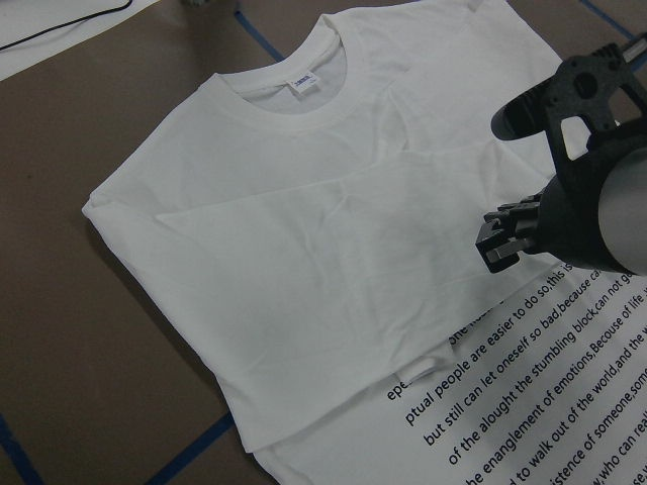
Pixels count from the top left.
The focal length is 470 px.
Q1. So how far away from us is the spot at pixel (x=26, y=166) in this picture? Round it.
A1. 43 centimeters

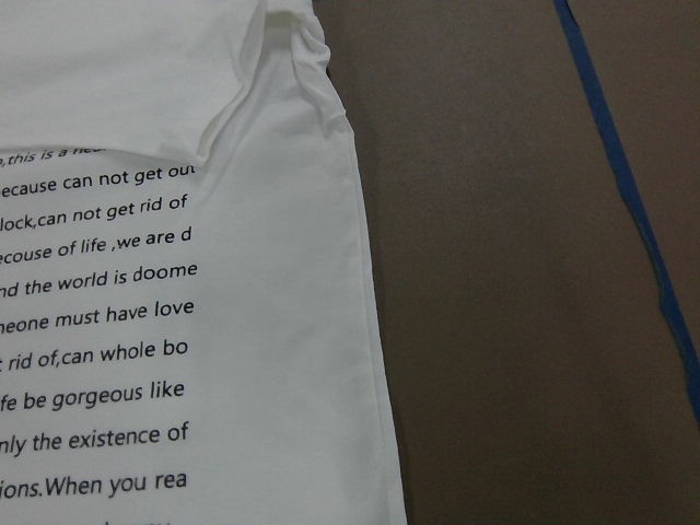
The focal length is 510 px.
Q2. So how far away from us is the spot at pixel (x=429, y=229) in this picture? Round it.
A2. 28 centimeters

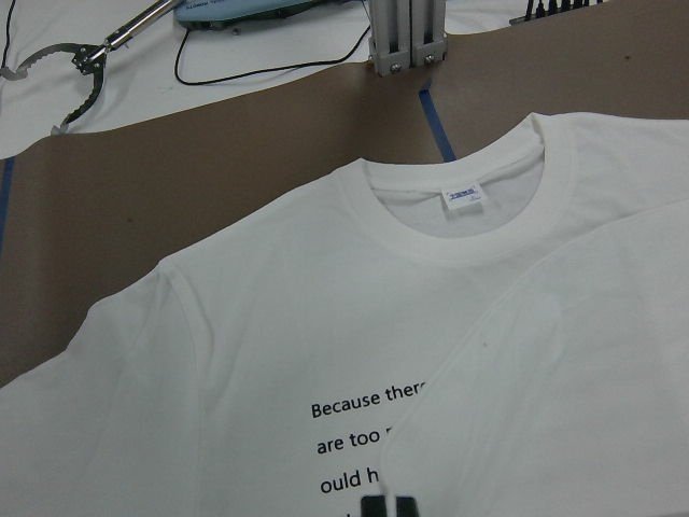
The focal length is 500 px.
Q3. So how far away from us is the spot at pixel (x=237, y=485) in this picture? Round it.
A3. 31 centimeters

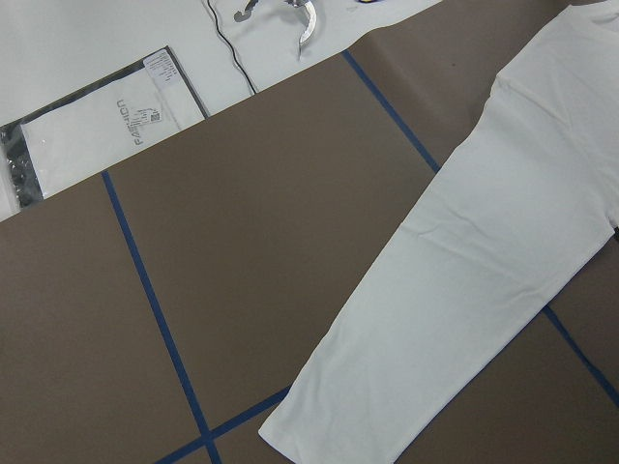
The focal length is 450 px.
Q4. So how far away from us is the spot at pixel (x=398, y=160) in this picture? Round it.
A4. 61 centimeters

